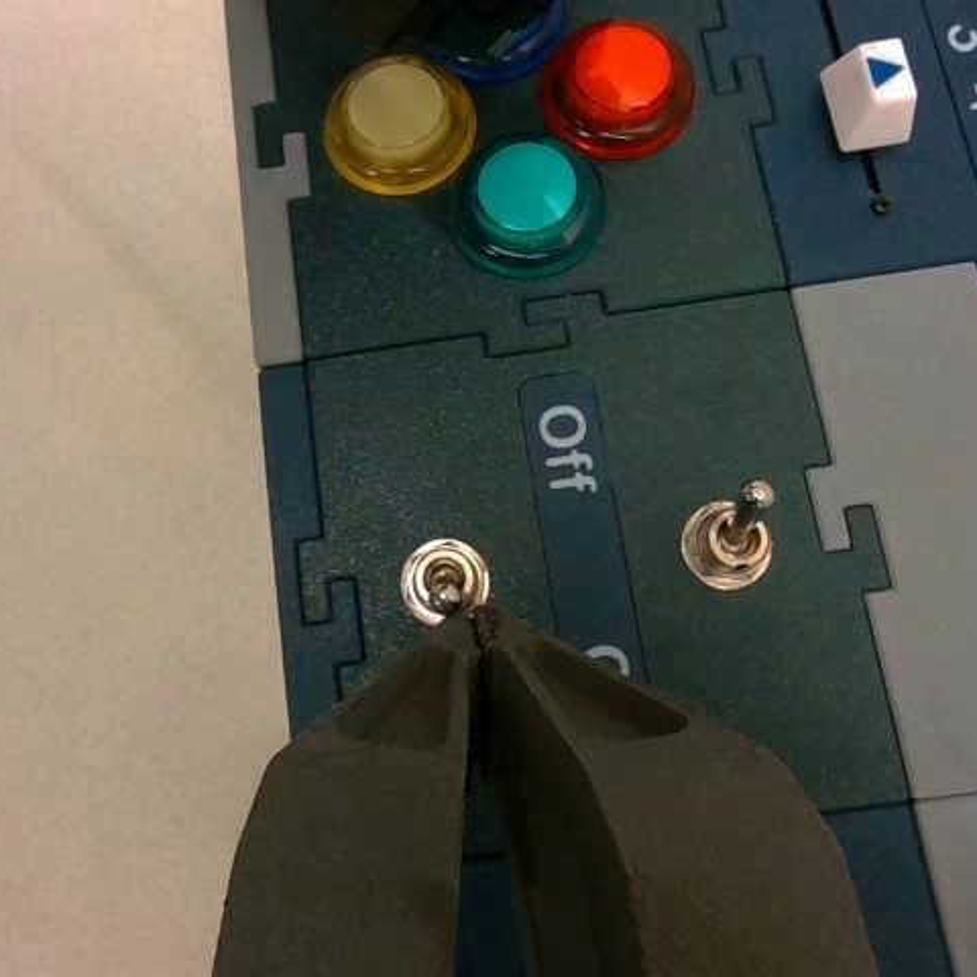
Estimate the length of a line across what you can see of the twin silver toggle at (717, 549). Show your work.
Actual size ~ 1.7 cm
Opposite edges: (685, 566), (767, 525)
Apparent size = sqrt((767 - 685)**2 + (566 - 525)**2) = 92 px
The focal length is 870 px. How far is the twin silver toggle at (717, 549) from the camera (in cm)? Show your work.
Depth = focal length * actual size / apparent size = 870 * 1.7 / 92 = 16.1 cm
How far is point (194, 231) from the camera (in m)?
0.289
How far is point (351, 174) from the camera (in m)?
0.188
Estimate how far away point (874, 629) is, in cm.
16.0
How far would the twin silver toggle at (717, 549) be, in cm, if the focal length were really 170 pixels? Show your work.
Depth = focal length * actual size / apparent size = 170 * 1.7 / 92 = 3.1 cm
